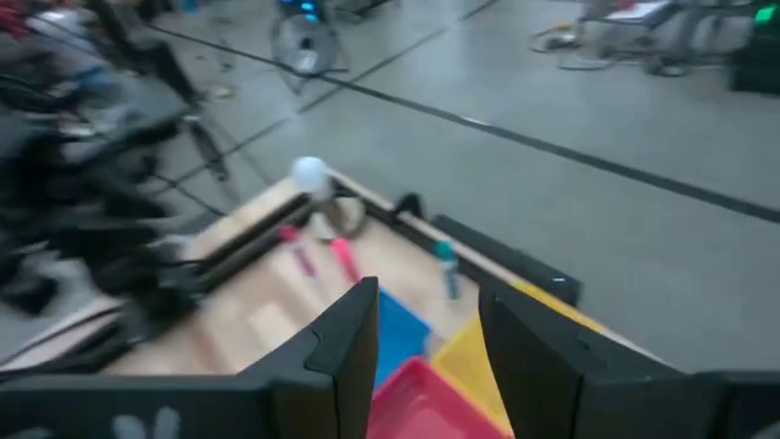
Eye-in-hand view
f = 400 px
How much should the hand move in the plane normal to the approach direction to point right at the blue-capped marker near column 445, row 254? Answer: 5.5 cm right and 15.1 cm down
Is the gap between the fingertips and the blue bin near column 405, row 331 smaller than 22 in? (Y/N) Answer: Y
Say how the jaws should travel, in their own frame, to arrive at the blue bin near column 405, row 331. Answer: 0.7 cm right, 26.2 cm down and 34.0 cm forward
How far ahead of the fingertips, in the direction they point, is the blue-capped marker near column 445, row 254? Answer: 34.1 cm
